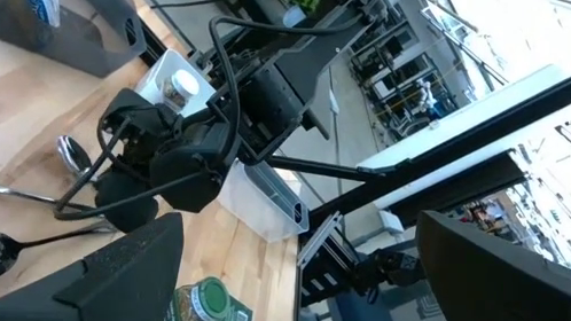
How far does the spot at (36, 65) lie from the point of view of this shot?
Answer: About 466 millimeters
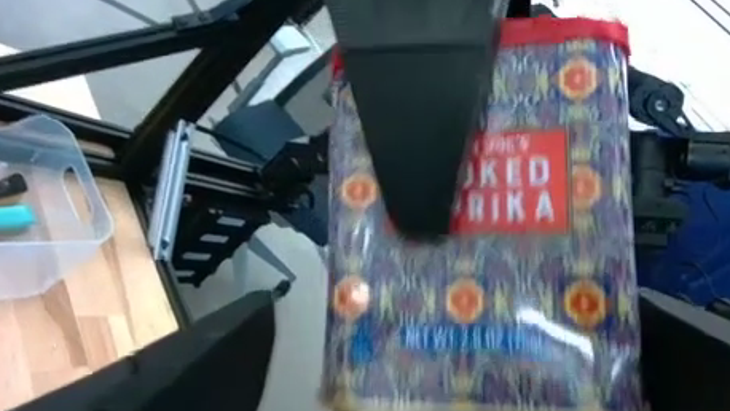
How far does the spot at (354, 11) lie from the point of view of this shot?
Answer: About 95 millimeters
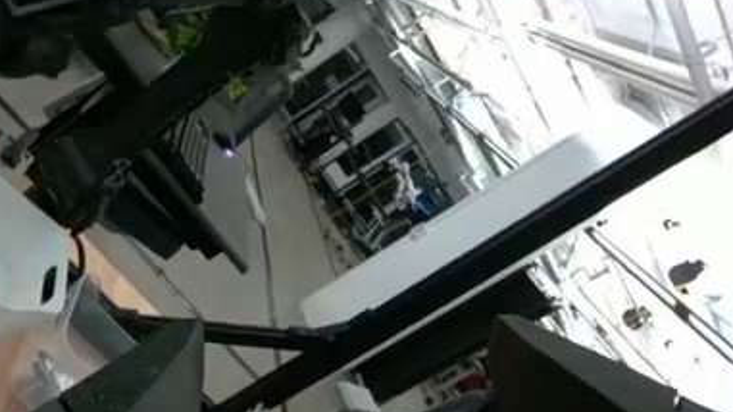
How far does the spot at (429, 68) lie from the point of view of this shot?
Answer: About 5107 millimeters
